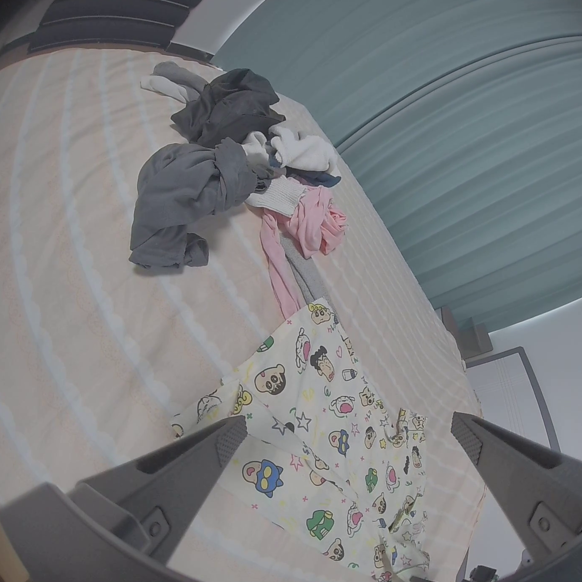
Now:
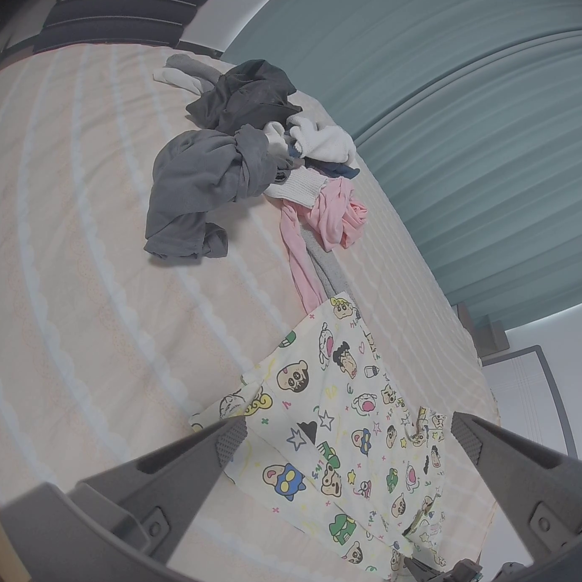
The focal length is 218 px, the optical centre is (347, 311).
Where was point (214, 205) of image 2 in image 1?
[194, 218]
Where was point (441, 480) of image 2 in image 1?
[423, 480]
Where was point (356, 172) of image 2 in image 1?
[338, 179]
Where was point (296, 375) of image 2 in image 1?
[273, 378]
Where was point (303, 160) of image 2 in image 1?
[284, 169]
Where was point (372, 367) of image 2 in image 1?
[349, 371]
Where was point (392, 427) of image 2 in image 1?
[370, 428]
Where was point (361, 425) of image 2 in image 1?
[339, 426]
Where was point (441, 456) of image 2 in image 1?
[422, 456]
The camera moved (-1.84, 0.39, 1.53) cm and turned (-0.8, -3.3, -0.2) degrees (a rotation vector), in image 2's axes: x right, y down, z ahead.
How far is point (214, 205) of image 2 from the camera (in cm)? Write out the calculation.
In image 1: (194, 218)
Lens distortion: too large to triangulate
Depth: about 18.8 cm
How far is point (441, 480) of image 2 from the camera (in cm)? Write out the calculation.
In image 1: (423, 480)
Lens distortion: too large to triangulate
Depth: about 42.1 cm
